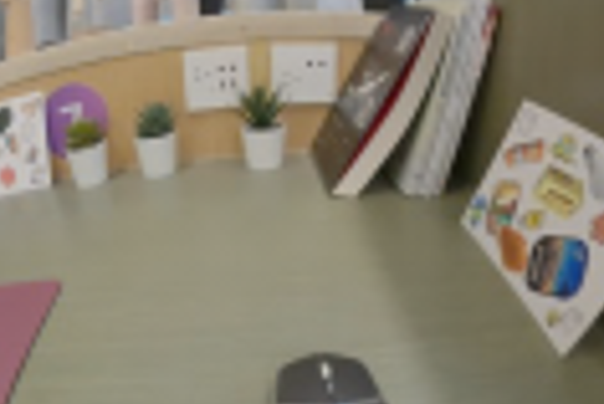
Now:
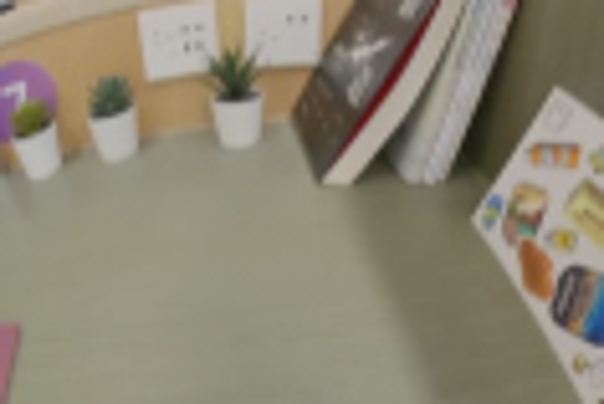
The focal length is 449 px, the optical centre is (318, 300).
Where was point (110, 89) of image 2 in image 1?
[155, 113]
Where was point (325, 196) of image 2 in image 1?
[335, 206]
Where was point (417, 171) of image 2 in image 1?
[414, 185]
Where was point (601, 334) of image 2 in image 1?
[568, 288]
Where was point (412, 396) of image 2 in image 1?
[394, 337]
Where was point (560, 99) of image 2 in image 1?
[527, 109]
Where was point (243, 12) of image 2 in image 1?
[270, 55]
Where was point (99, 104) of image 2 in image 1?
[145, 126]
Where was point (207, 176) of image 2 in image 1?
[234, 189]
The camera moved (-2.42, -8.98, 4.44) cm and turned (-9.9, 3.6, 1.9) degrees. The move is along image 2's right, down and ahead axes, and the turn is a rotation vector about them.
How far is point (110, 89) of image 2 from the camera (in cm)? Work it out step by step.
Same point in image 1: (155, 113)
Lens distortion: too large to triangulate
Depth ~ 42.4 cm
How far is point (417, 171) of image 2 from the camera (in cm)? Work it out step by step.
Same point in image 1: (414, 185)
Lens distortion: too large to triangulate
Depth ~ 43.1 cm
